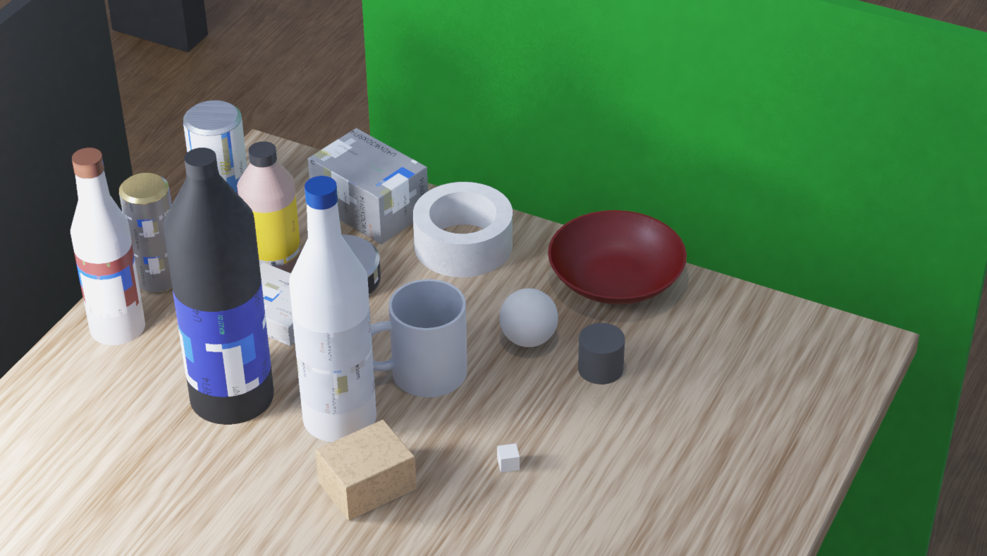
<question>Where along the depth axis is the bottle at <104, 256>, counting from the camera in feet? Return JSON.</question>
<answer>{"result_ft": 6.5}</answer>
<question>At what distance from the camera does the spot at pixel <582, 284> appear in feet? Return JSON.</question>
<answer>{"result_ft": 7.0}</answer>
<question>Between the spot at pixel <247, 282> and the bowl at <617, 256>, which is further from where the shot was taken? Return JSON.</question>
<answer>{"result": "bowl at <617, 256>"}</answer>
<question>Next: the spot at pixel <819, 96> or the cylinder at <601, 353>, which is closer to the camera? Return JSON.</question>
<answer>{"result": "cylinder at <601, 353>"}</answer>
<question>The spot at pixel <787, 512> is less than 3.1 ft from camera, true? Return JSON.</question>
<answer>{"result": false}</answer>
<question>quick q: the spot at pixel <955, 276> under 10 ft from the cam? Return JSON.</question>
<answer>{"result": true}</answer>
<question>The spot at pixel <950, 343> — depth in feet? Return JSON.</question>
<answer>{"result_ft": 8.0}</answer>
